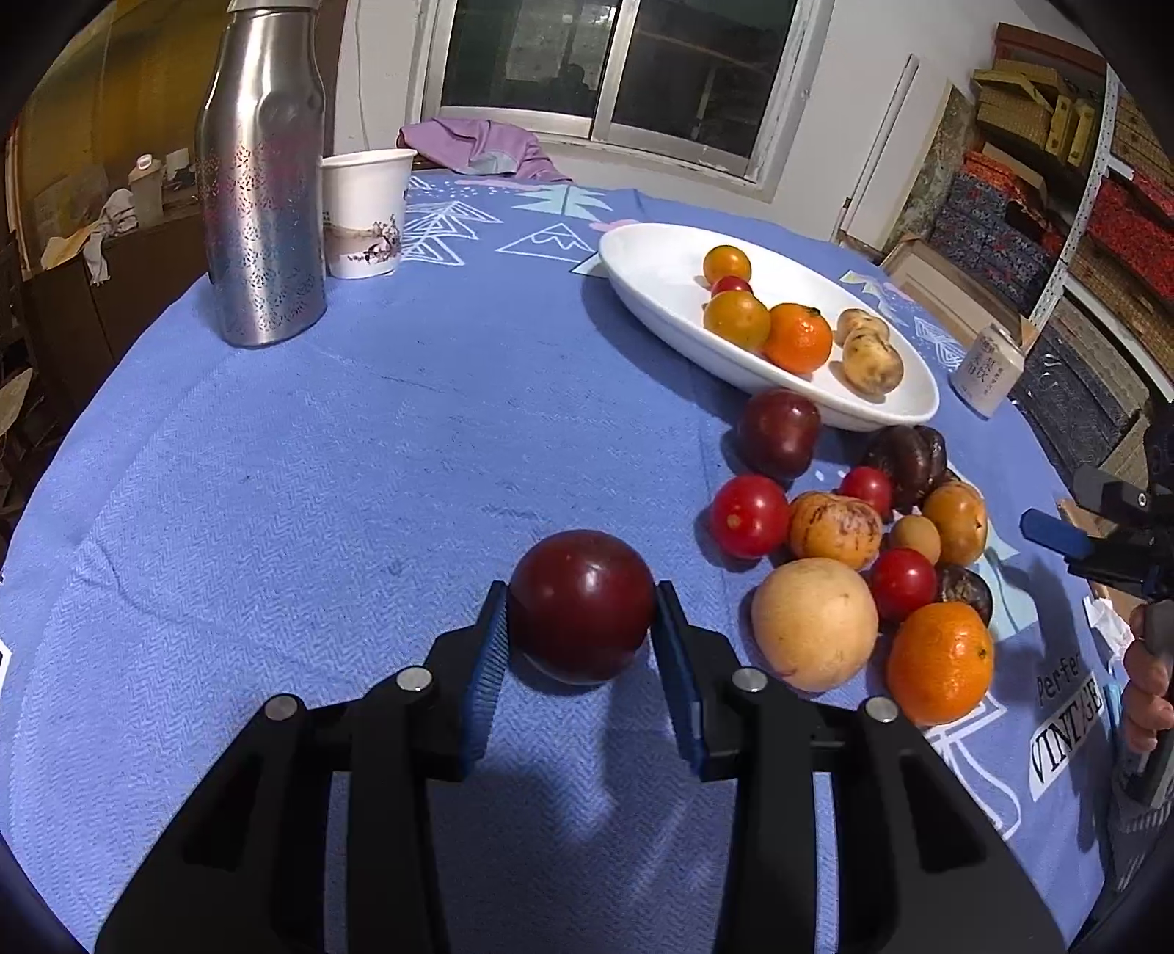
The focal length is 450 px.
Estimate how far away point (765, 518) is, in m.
0.145
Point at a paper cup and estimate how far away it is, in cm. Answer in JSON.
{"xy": [365, 187], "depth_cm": 20.6}
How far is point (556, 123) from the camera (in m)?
1.079
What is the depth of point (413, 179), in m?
0.430
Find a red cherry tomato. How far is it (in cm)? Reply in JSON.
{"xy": [748, 511], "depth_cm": 14.6}
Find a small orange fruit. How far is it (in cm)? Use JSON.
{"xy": [797, 346], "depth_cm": 22.5}
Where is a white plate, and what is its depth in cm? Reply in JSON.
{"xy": [654, 263], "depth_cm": 30.7}
